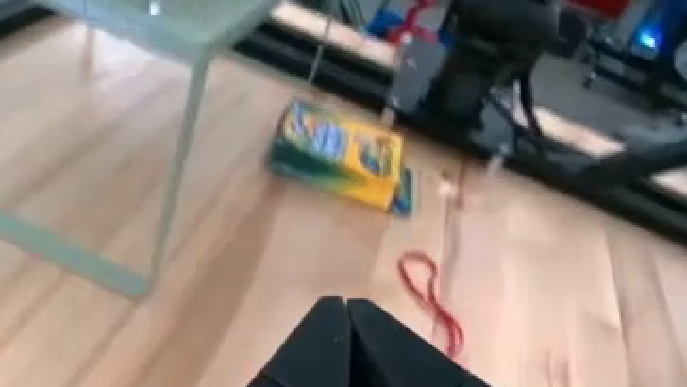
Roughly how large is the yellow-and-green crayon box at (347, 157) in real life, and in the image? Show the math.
True span ≈ 10.0 cm
Edge pixels: (276, 133), (401, 175)
Span in pixels = sqrt((401 - 276)^2 + (175 - 133)^2) = 132 px
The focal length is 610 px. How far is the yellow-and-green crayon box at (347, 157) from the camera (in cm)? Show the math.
Distance = focal length * true span / span in pixels = 610 * 10.0 / 132 = 46.2 cm
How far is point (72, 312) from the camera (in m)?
0.312
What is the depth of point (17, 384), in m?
0.274
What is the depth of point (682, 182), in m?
0.653
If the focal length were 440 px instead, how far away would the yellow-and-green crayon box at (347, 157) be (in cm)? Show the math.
Distance = focal length * true span / span in pixels = 440 * 10.0 / 132 = 33.3 cm
